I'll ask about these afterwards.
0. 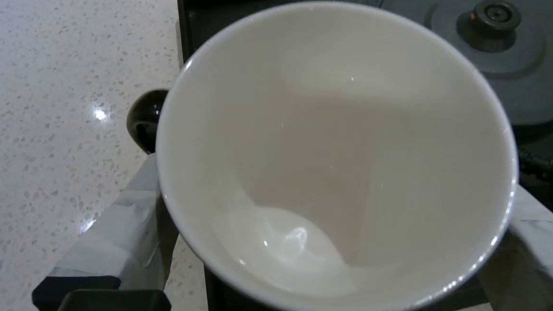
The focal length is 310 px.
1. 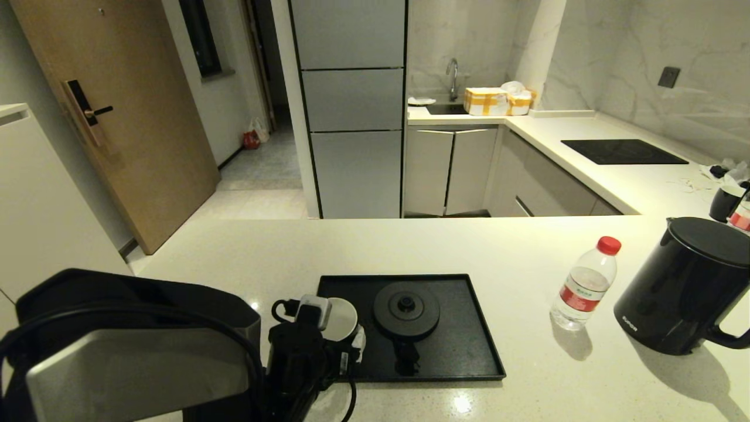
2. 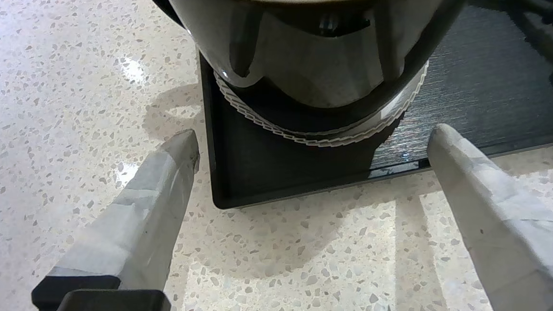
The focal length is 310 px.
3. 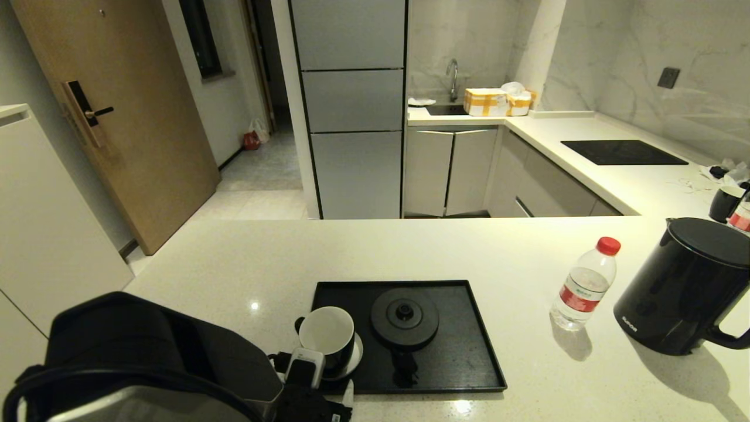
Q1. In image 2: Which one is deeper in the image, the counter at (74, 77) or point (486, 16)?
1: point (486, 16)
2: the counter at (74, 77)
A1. 2: the counter at (74, 77)

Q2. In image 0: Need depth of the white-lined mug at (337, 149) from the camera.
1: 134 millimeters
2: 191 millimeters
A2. 1: 134 millimeters

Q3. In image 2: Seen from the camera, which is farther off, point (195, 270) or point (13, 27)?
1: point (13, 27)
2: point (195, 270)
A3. 1: point (13, 27)

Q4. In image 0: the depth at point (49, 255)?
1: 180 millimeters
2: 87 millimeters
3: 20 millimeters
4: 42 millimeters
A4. 1: 180 millimeters

